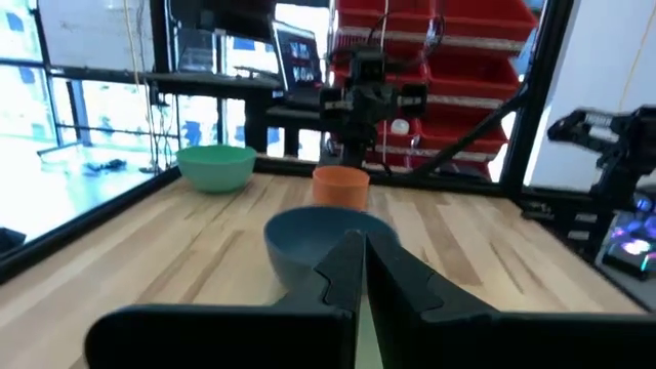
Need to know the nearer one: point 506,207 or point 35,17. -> point 506,207
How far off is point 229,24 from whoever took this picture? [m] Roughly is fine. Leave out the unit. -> 1.1
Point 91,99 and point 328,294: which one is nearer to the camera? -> point 328,294
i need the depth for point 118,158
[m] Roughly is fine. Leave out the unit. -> 3.3
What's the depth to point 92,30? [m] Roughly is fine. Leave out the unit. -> 2.8
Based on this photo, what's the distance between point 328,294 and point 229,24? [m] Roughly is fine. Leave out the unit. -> 1.3
